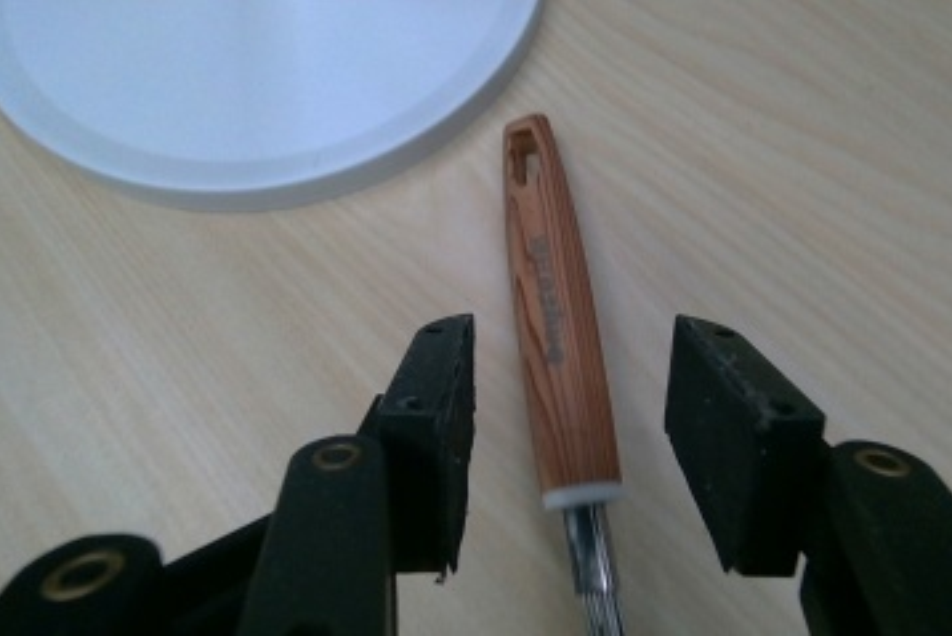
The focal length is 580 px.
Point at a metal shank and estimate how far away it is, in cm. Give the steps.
Pixel: (594, 570)
Opposite edges: (572, 574), (614, 567)
Size in pixels = √((614 - 572)² + (574 - 567)²) = 43 px
True size ≈ 1.1 cm
Distance = focal length × true size / size in pixels = 580 × 1.1 / 43 = 14.8 cm
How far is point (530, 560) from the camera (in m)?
0.15
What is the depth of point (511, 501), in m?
0.16
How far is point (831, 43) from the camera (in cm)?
21.5
